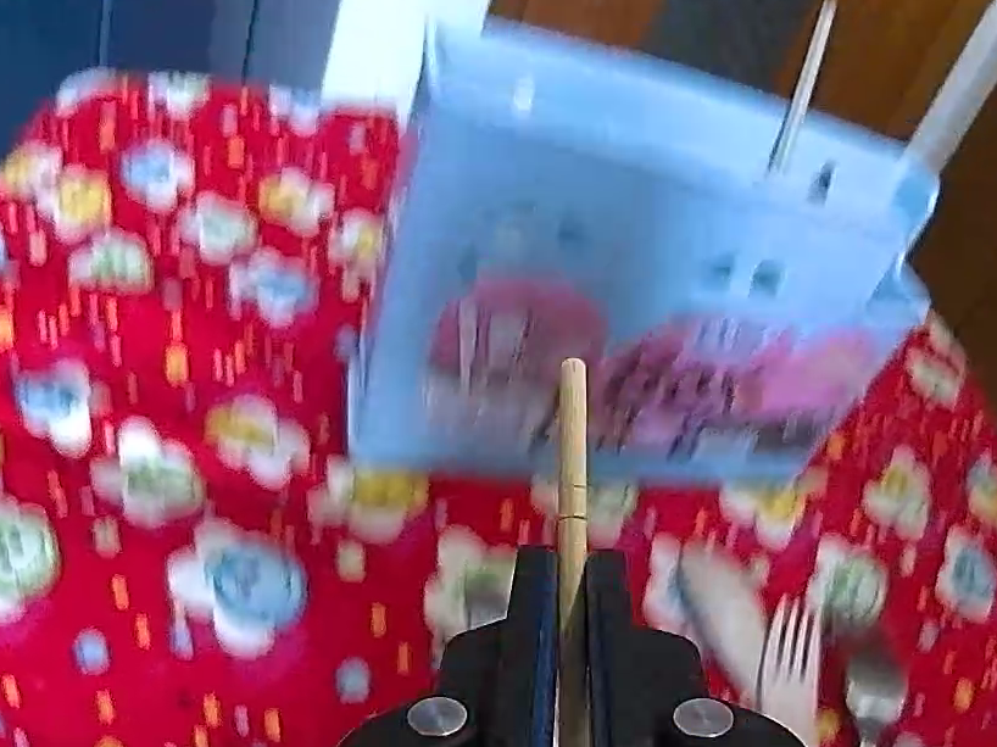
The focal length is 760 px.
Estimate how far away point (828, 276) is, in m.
0.223
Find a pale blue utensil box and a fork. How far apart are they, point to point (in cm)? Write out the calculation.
Pale blue utensil box: pixel (590, 200), depth ≈ 19.0 cm
Fork: pixel (792, 646), depth ≈ 24.1 cm
Offset in the image plane ≈ 15.5 cm
Depth offset = 24.1 - 19.0 = 5.1 cm
Total distance = √(offset in the image plane² + depth offset²) = √(15.5² + 5.1²) = 16.3 cm
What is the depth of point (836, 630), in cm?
25.9
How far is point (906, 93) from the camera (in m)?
1.322
